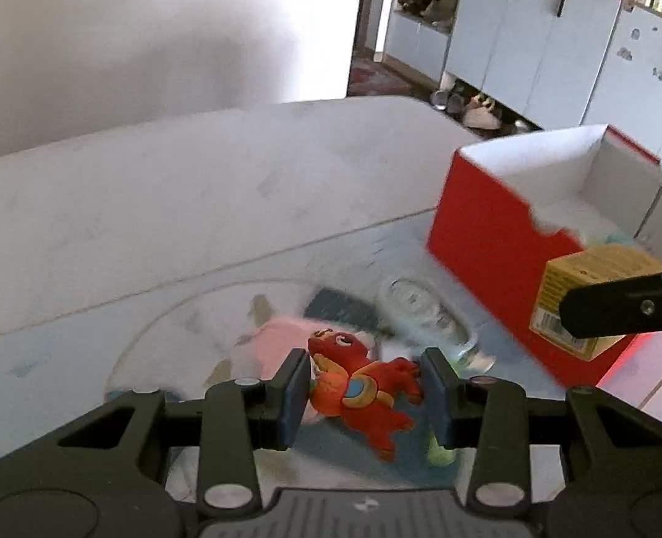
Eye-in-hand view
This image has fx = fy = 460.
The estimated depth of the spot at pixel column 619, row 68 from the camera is 5 feet.
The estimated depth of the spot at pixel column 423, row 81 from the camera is 9 feet.
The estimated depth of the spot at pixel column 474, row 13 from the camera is 7 feet.
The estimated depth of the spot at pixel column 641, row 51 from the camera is 5 feet.
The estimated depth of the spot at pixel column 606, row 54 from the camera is 5 feet.
